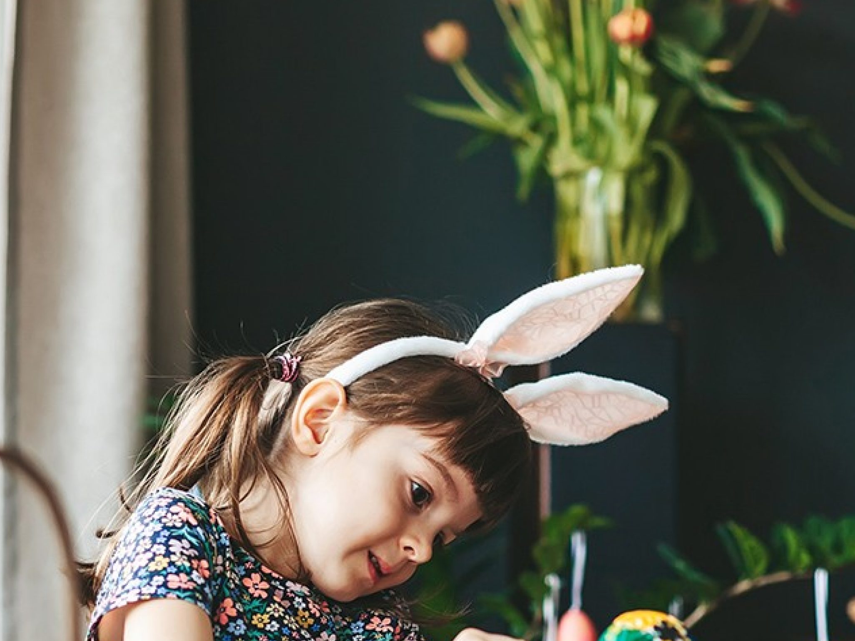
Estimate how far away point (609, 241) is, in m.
2.240
